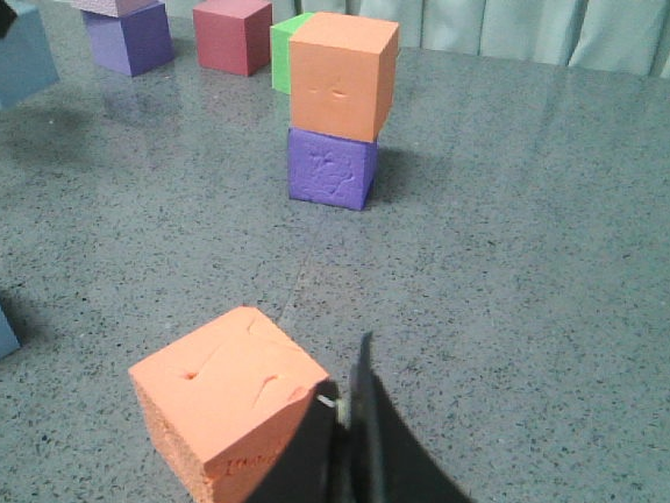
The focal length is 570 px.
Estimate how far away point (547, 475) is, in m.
0.28
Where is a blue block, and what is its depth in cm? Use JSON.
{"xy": [12, 66], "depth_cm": 44.4}
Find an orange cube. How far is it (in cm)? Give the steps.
Location: (343, 55)
Opposite edges: (291, 71), (393, 81)
Span in pixels = sqrt((393 - 291)**2 + (81 - 71)**2) = 102 px
Actual span ~ 7.1 cm
Distance from the camera = focal length * actual span / span in pixels = 570 * 7.1 / 102 = 39.7 cm
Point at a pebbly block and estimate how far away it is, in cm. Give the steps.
Location: (330, 169)
Opposite edges: (289, 162), (373, 177)
Span in pixels = sqrt((373 - 289)**2 + (177 - 162)**2) = 85 px
Actual span ~ 6.4 cm
Distance from the camera = focal length * actual span / span in pixels = 570 * 6.4 / 85 = 42.9 cm
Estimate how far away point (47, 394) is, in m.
0.30
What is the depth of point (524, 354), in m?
0.34
